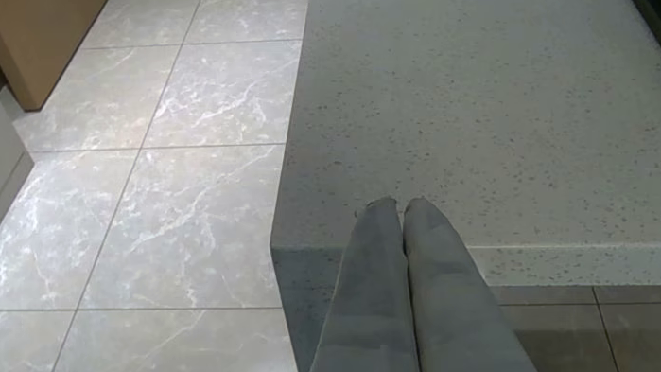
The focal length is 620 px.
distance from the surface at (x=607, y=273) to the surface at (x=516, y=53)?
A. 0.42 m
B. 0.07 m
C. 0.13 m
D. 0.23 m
D. 0.23 m
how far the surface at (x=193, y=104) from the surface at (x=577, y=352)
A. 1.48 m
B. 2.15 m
A. 1.48 m
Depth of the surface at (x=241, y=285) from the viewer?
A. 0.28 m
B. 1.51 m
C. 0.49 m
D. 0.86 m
B. 1.51 m
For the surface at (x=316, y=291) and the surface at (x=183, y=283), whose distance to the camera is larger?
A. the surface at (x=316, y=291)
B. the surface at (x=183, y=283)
B. the surface at (x=183, y=283)
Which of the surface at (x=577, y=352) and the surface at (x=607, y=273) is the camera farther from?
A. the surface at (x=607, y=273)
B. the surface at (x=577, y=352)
B. the surface at (x=577, y=352)
